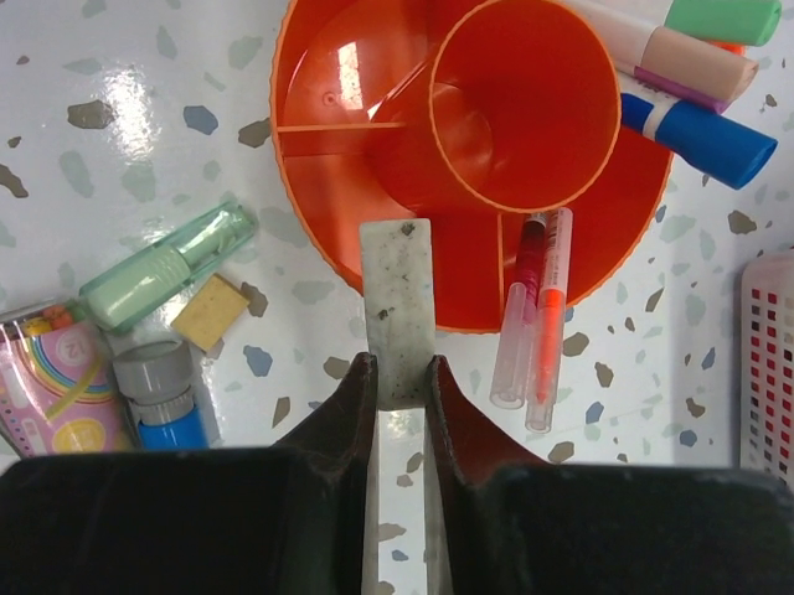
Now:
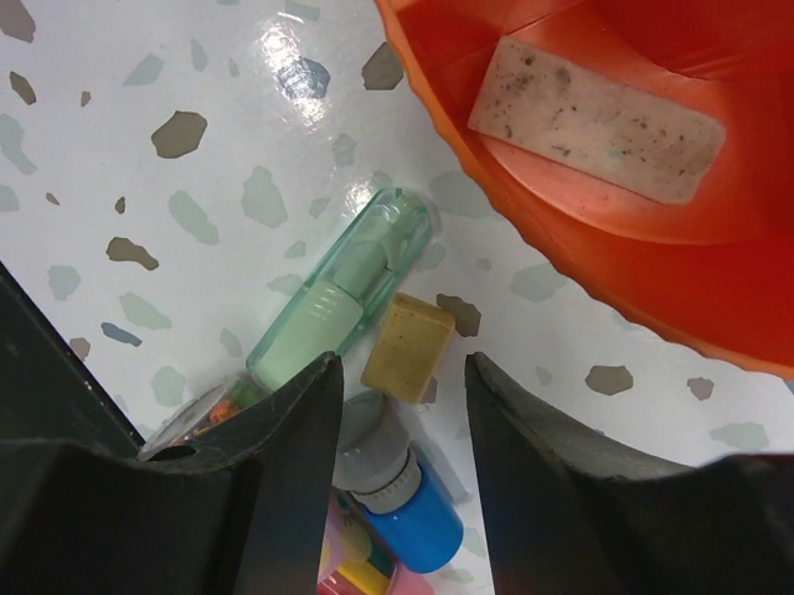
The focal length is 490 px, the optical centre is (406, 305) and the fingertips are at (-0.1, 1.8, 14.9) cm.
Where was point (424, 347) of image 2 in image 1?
[225, 310]
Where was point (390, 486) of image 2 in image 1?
[163, 404]
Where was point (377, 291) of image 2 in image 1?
[204, 265]
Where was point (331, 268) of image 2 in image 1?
[177, 239]
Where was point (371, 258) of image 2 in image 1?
[209, 241]
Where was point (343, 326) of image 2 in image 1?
[173, 280]
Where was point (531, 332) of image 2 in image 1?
[297, 324]
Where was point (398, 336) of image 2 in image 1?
[210, 298]
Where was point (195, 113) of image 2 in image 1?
[111, 107]
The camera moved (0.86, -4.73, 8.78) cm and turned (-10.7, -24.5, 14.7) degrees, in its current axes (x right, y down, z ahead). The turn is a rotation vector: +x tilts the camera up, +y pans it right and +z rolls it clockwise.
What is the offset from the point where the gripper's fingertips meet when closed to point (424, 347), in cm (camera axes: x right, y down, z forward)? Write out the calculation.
In image 1: (225, 310)
Lens distortion: small
Corrected for the turn = (225, 310) rotated by (10.7, 24.5, -14.7) degrees = (435, 237)
Shift in y = 237 - 347 = -110 px
Pixels from centre = 237 - 305 = -68 px
Depth = (focal length * move down - pixels from centre * move ahead) / shift = (490 * (-4.73) - (-68) * 8.78) / (-110) = (-2317.7 - (-597.04)) / (-110) = -1720.66 / (-110) = 15.6 cm
Right of the camera = (x - centre x) * depth / focal length = (424 - 406) * 15.6 / 490 = 0.6 cm
Down from the camera = (y - centre y) * depth / focal length = (347 - 305) * 15.6 / 490 = 1.3 cm
From the fingertips = (right, down, depth) - fingertips = (0.6, 1.3, 15.6) - (-0.1, 1.8, 14.9) = (0.7, -0.5, 0.7) cm
Between the fingers? maybe
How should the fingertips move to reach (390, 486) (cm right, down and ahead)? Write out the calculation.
In image 1: (163, 404)
Lens distortion: small
Corrected for the turn = (163, 404) rotated by (10.7, 24.5, -14.7) degrees = (409, 332)
Shift in y = 332 - 486 = -154 px
Pixels from centre = 332 - 305 = 27 px
Depth = (focal length * move down - pixels from centre * move ahead) / shift = (490 * (-4.73) - 27 * 8.78) / (-154) = (-2317.7 - 237.06) / (-154) = -2554.76 / (-154) = 16.6 cm
Right of the camera = (x - centre x) * depth / focal length = (390 - 406) * 16.6 / 490 = -0.5 cm
Down from the camera = (y - centre y) * depth / focal length = (486 - 305) * 16.6 / 490 = 6.1 cm
From the fingertips = (right, down, depth) - fingertips = (-0.5, 6.1, 16.6) - (-0.1, 1.8, 14.9) = (-0.4, 4.3, 1.7) cm
Between the fingers? no
